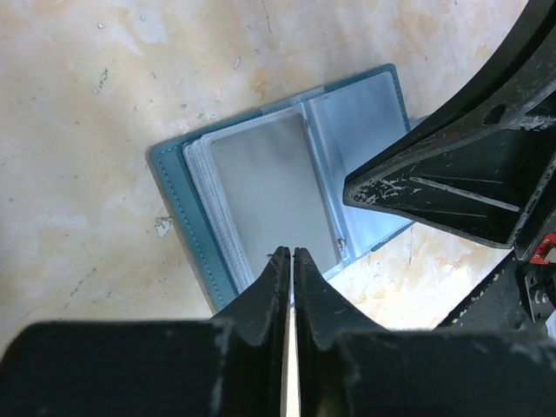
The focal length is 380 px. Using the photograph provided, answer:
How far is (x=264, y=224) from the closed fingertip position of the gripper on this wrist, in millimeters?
48

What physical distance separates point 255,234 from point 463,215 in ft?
0.335

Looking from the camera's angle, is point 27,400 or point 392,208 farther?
point 392,208

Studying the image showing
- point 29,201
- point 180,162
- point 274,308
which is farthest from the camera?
point 180,162

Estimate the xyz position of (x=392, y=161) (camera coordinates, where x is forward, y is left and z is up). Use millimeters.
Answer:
(169, -52, 22)

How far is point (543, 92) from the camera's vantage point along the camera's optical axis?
12.0 centimetres

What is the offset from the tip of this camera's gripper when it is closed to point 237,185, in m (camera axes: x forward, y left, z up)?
(0.036, 0.025, 0.031)

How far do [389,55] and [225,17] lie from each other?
4.37 inches

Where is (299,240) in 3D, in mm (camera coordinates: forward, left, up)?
(207, -12, -17)

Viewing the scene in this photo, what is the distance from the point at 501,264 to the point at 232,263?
26.5cm

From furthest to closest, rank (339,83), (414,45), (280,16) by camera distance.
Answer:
(414,45), (339,83), (280,16)

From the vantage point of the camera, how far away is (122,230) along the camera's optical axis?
161 millimetres

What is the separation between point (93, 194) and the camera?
0.154m

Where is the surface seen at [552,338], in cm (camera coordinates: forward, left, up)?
(35.9, -27.4, -12.9)

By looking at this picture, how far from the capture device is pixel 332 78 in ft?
0.694

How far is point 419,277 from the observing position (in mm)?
266

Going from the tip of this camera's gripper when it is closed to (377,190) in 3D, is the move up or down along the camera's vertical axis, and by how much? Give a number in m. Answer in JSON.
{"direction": "up", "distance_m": 0.028}

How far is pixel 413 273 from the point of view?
262 millimetres

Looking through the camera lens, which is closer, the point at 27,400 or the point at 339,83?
the point at 27,400

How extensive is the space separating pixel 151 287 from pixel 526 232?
165mm

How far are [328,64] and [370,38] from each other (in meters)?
0.038

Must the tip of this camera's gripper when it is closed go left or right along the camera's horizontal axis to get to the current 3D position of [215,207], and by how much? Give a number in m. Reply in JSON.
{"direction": "left", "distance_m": 0.035}

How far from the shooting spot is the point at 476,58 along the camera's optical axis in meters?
0.281

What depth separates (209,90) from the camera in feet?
0.576

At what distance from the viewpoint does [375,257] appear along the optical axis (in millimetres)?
241

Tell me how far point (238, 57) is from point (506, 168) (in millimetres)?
132

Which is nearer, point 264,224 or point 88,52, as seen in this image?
point 88,52
